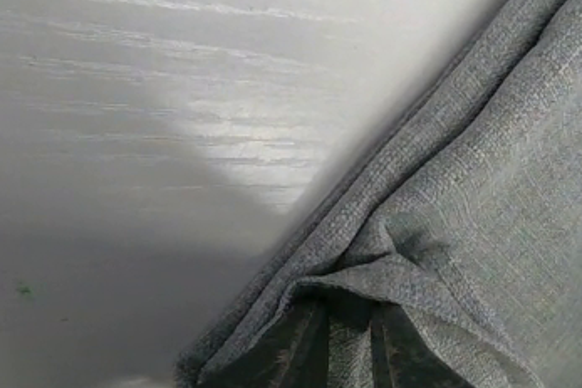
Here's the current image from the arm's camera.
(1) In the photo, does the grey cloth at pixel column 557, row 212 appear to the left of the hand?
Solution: no
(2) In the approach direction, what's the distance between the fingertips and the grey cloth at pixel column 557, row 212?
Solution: 4.9 centimetres
